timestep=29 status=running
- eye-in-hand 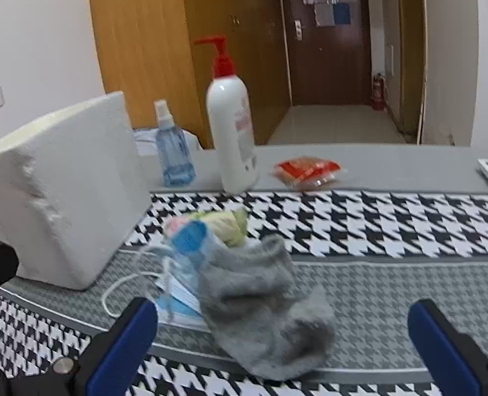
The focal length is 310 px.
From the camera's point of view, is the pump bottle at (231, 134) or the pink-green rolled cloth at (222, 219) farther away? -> the pump bottle
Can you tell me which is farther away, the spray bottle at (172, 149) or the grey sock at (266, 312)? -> the spray bottle
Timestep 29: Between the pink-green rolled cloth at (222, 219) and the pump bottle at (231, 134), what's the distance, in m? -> ~0.120 m
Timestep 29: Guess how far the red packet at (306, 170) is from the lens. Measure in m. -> ~0.368 m
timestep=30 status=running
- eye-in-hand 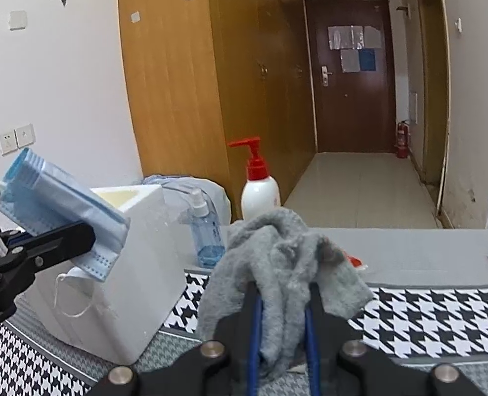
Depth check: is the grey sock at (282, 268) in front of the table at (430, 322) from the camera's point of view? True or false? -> true
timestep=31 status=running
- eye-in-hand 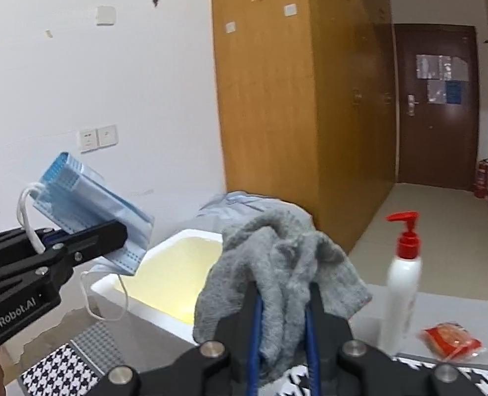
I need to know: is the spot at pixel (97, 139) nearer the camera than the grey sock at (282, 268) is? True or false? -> false
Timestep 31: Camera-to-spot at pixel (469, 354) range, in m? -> ~0.276 m
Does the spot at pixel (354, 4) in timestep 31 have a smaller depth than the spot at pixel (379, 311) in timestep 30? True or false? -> false
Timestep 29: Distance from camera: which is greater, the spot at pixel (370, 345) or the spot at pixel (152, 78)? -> the spot at pixel (152, 78)
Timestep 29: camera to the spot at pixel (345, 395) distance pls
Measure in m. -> ~0.148 m
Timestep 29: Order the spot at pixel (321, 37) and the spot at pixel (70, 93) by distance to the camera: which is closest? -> the spot at pixel (70, 93)
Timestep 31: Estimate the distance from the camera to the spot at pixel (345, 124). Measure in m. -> ~1.693 m
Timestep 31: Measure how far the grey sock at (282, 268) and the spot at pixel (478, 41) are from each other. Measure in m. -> ~3.913 m
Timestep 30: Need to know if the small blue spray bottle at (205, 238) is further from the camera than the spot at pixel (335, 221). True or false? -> false
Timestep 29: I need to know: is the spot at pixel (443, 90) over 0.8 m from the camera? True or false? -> true
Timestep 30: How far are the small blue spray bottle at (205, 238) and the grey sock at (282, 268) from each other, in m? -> ~0.352 m
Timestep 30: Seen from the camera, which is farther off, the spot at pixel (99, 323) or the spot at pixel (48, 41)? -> the spot at pixel (48, 41)
